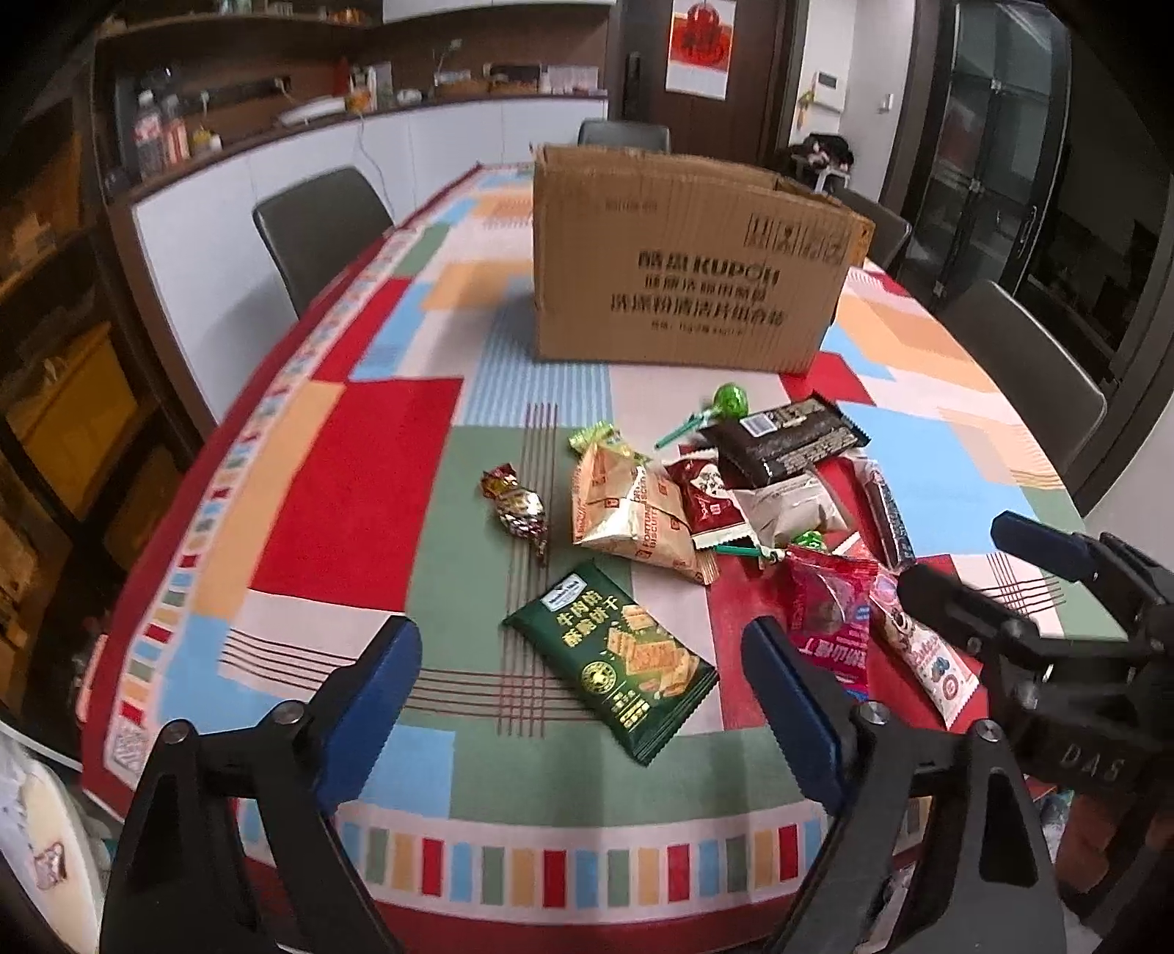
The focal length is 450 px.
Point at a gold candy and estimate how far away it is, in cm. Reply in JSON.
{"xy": [518, 507], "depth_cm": 22.5}
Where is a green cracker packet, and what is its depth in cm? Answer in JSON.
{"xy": [617, 661], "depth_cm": 18.2}
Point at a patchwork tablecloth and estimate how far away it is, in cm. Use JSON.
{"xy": [353, 470], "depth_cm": 25.6}
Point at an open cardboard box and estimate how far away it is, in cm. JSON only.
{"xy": [683, 257], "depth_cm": 26.4}
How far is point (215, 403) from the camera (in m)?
0.759
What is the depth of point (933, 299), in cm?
130.0
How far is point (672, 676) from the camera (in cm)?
17.9
